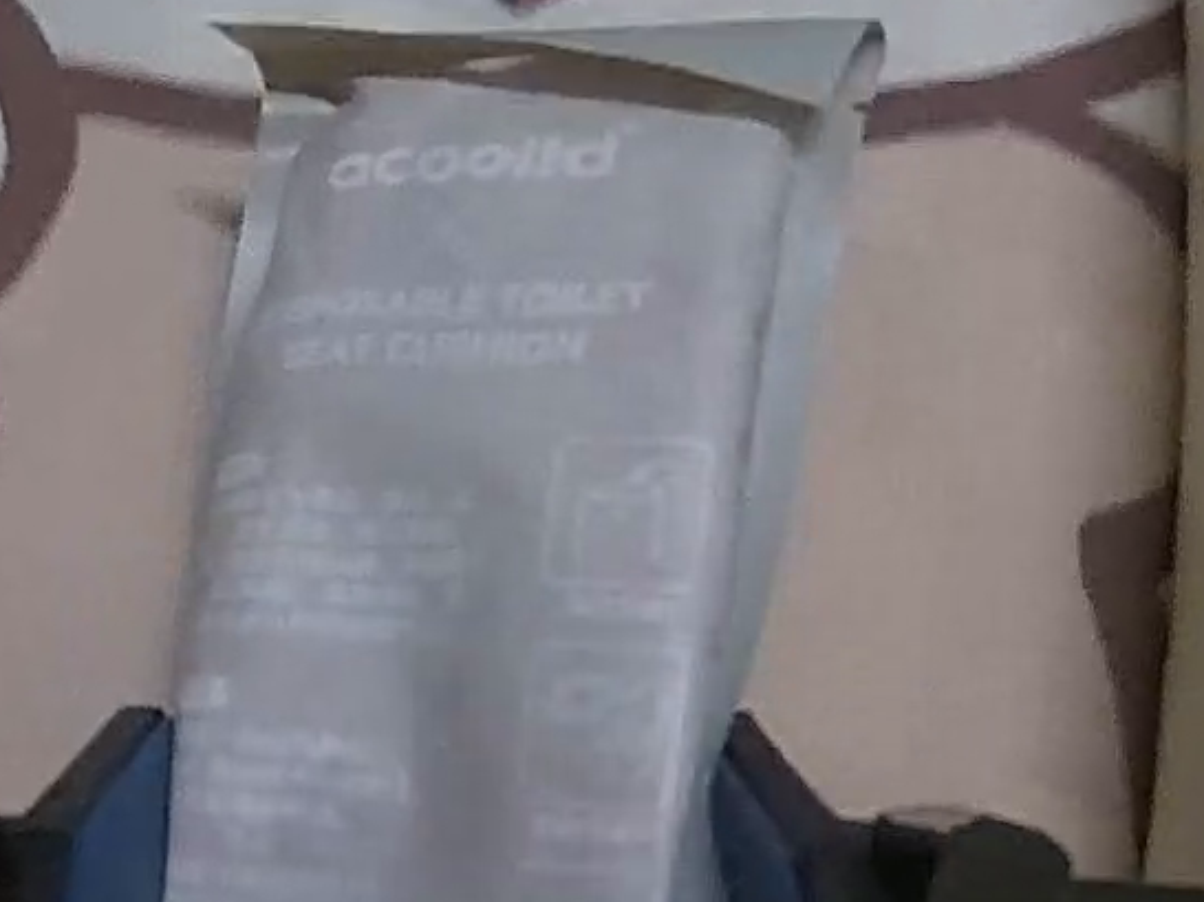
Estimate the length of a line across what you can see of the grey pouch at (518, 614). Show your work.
Real size ≈ 4.9 cm
Edges: (194, 574), (752, 643)
Apparent size = √((752 − 194)² + (643 − 574)²) = 562 px
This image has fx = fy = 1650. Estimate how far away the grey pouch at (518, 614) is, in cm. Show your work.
Depth = focal length × real size / apparent size = 1650 × 4.9 / 562 = 14.4 cm
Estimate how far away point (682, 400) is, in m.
0.133
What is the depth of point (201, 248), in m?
0.231
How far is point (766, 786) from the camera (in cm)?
11.3
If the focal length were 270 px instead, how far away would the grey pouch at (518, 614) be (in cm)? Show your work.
Depth = focal length × real size / apparent size = 270 × 4.9 / 562 = 2.4 cm
